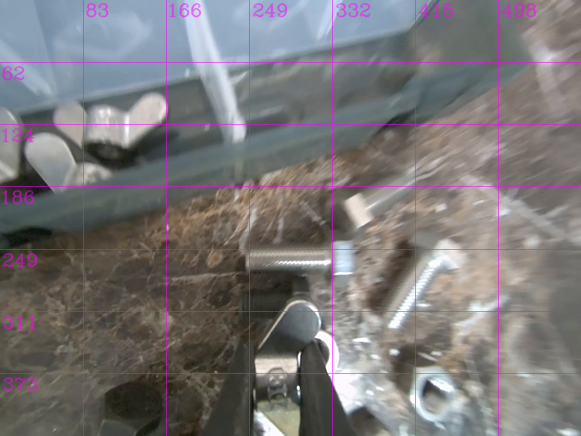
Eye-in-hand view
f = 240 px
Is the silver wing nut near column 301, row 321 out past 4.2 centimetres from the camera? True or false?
true
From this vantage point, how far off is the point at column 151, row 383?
11.0 centimetres
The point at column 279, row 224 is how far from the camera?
13.4 centimetres
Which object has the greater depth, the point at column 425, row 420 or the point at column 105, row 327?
the point at column 425, row 420
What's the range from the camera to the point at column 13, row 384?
9.8 centimetres
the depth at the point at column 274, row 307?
11.1 centimetres
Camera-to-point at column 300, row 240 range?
13.5 centimetres
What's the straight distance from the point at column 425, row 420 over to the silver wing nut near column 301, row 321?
10.8 centimetres
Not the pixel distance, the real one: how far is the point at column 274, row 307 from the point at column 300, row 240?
3.8 centimetres
